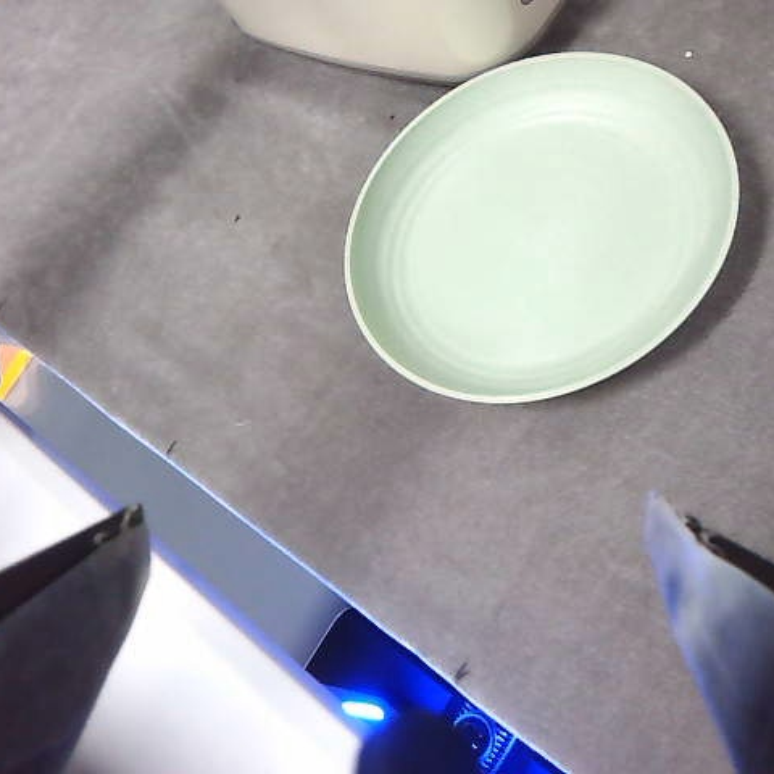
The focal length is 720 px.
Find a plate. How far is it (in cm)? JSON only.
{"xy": [542, 226], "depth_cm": 38.2}
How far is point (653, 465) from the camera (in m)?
0.320
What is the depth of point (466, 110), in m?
0.409
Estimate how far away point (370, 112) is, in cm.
46.6
